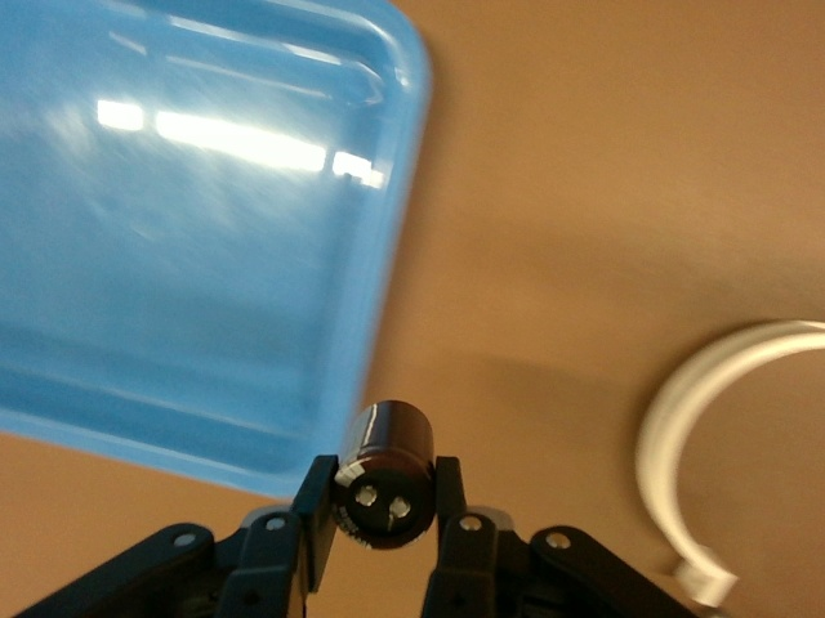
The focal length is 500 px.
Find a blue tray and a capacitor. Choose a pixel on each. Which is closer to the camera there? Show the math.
Blue tray: at (195, 258), depth ≈ 28.5 cm
Capacitor: at (387, 444), depth ≈ 14.2 cm
Depths: 14.2 < 28.5
Closer: capacitor
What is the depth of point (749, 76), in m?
0.252
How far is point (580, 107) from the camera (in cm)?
25.9
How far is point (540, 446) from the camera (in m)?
0.304
